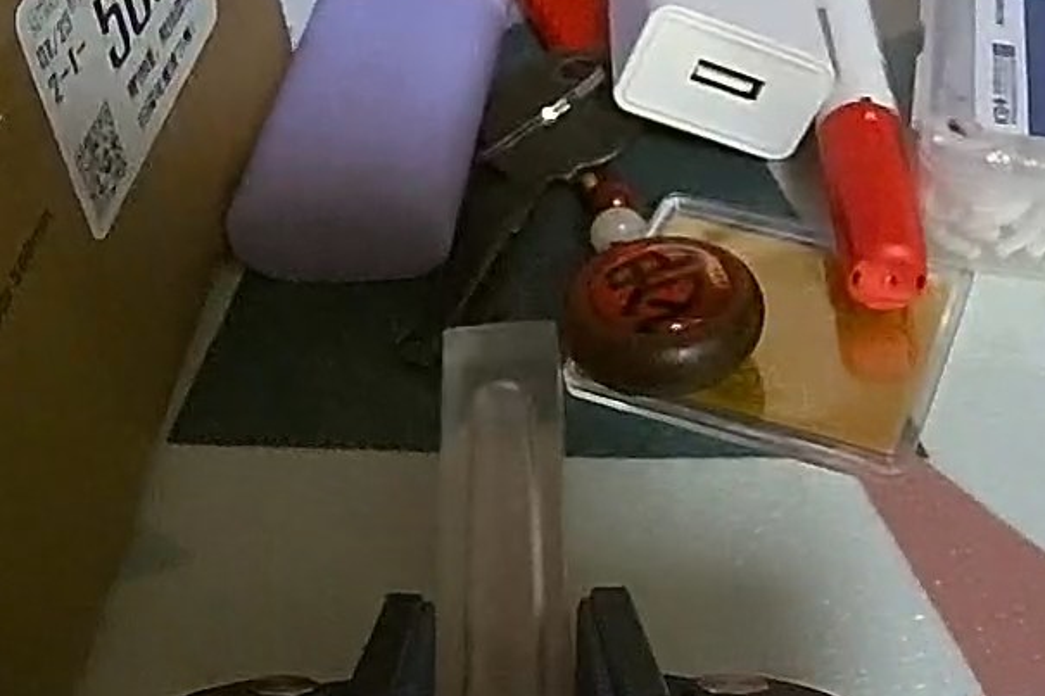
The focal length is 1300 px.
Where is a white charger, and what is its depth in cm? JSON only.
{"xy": [721, 54], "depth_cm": 22.6}
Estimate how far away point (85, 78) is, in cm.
17.5
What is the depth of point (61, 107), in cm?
16.8
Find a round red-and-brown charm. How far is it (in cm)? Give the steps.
Pixel: (664, 306)
Edge pixels: (562, 318), (764, 318)
Apparent size = 764 - 562 = 202 px
Physical size: about 3.1 cm
Distance from the camera = focal length * physical size / apparent size = 1300 * 3.1 / 202 = 20.0 cm
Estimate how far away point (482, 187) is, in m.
0.244
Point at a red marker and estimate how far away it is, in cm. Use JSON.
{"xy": [857, 82], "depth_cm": 22.9}
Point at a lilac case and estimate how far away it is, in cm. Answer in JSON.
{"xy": [379, 95], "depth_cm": 23.8}
